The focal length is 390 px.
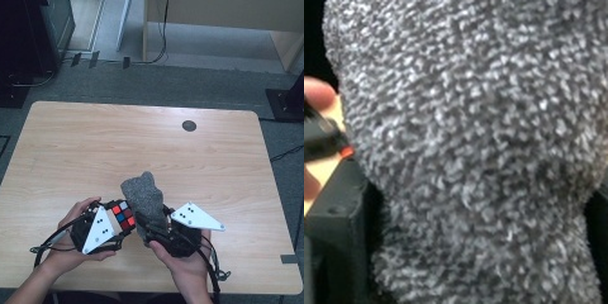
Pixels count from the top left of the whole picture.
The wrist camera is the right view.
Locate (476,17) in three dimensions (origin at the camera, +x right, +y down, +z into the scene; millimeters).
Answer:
(4, -24, 70)

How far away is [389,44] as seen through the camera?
75 millimetres

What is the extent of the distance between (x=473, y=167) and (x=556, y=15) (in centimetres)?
2.9

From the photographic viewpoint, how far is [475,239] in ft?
0.230

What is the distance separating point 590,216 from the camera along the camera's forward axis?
0.084 metres

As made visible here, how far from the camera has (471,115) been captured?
67 millimetres

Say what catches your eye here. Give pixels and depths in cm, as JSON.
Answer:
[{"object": "grey cloth", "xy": [491, 162], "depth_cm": 6.7}]

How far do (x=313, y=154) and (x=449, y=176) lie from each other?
11.3 cm

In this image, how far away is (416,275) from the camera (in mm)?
75

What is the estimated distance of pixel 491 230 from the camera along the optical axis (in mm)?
70

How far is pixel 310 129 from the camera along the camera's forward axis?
0.531 ft

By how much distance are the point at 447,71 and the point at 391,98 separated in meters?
0.012

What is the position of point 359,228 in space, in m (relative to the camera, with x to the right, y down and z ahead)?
(-0.018, 0.014, 0.073)

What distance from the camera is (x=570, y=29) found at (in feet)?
0.223
